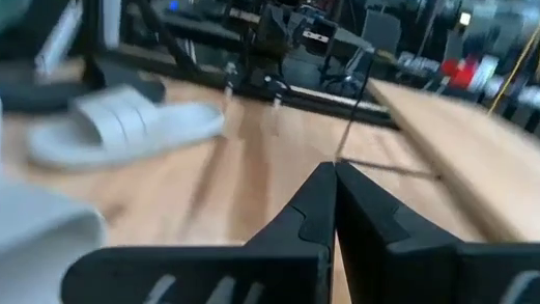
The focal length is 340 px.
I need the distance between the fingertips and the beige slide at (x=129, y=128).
~36.1 cm.

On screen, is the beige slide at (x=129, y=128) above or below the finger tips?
Above.

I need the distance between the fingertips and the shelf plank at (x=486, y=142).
~31.5 cm.

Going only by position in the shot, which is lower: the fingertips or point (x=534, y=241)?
Point (x=534, y=241).

